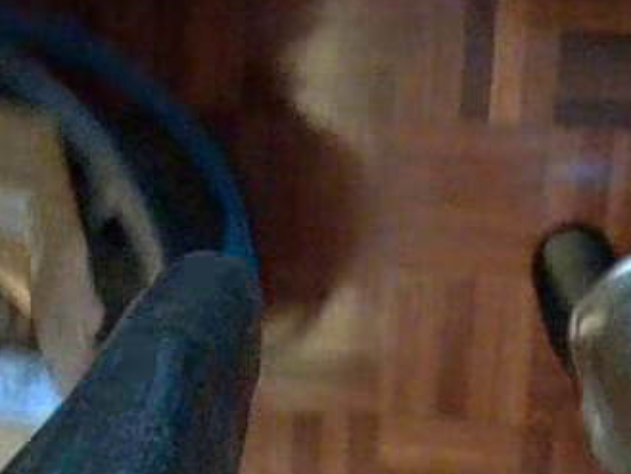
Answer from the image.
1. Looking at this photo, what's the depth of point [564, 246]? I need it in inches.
23.1
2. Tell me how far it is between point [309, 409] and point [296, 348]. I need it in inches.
2.2
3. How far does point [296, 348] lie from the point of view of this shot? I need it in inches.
26.4
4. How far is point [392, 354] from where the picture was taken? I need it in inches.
25.7
